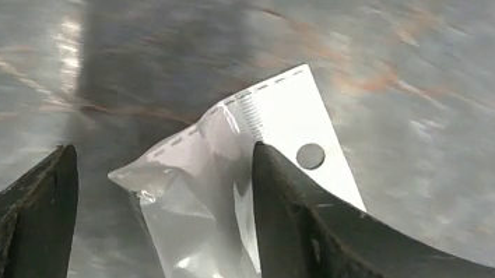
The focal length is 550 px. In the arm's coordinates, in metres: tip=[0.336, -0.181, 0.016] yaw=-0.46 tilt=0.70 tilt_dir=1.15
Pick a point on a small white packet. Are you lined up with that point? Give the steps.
Small white packet: pixel (192, 180)
Spot straight below the gripper: (162, 160)
Gap right in the picture: about 0.008 m
Gap up in the picture: about -0.006 m
Picture right, in the arm's axes = (cos(yaw), sin(yaw)) = (cos(-0.46), sin(-0.46)) = (0.896, -0.444)
Picture up, in the arm's axes = (-sin(yaw), cos(yaw)) = (0.444, 0.896)
Move = gap right * picture right + gap up * picture up = 0.008 * (0.896, -0.444) + (-0.006) * (0.444, 0.896) = (0.005, -0.009) m
New position = tip + move = (0.336, -0.181) + (0.005, -0.009) = (0.341, -0.190) m
Length of the move = sqrt(0.005^2 + (-0.009)^2) = 0.010 m
Lined up (within 0.02 m)? 0.010 < 0.02, so yes
